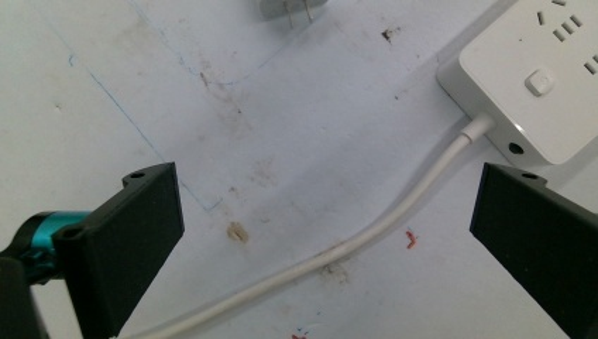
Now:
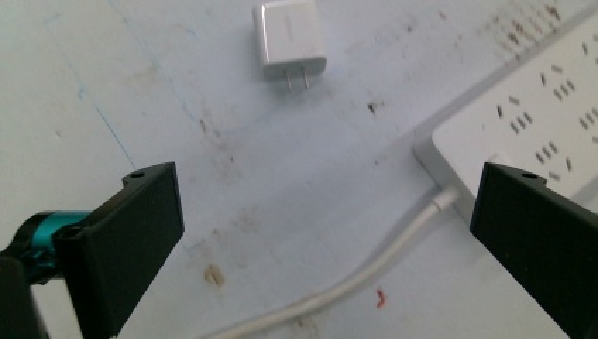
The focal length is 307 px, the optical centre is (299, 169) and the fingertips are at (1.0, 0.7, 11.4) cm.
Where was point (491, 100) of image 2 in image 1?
[530, 7]
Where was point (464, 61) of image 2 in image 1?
out of view
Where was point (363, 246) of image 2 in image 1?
[388, 188]
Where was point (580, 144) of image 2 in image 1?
out of view
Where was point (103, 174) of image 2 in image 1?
[111, 143]
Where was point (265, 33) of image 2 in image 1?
out of view
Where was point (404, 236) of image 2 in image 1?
[432, 173]
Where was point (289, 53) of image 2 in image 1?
out of view
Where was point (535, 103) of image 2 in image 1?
[584, 1]
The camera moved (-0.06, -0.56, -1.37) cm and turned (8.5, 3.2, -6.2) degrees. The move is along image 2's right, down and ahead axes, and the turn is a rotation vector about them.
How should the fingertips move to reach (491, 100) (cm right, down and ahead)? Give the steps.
Same point in image 1: (530, 7)
Lens distortion: small
Corrected for the turn = (530, 7) rotated by (-8.5, -3.2, 6.2) degrees = (504, 88)
Disparity in x = 504 - 491 = 13 px
Pixels from centre = 504 - 299 = 205 px
Depth = (focal length * move right - pixels from centre * move ahead) / disparity = (307 * (-0.06) - 205 * (-1.37)) / 13 = (-18.42 - (-280.85)) / 13 = 262.43 / 13 = 20.2 cm
Right of the camera ~ 12.8 cm
Down from the camera ~ -4.6 cm
Offset = (right, down, depth) - fingertips = (12.8, -4.6, 20.2) - (1.0, 0.7, 11.4) = (11.8, -5.3, 8.8) cm
Is that point where the fingertips would close? no
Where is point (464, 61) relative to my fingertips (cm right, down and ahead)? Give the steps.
Same point in image 1: out of view, so can't triangulate
Depth ~ 24.3 cm
Right of the camera = (x - centre x) * depth / focal length = (464 - 299) * 24.3 / 307 = 13.1 cm
Down from the camera = (y - centre y) * depth / focal length = (61 - 169) * 24.3 / 307 = -8.5 cm
Offset = (right, down, depth) - fingertips = (13.1, -8.5, 24.3) - (1.0, 0.7, 11.4) = (12.1, -9.2, 12.9) cm
Is that point where the fingertips would close? no
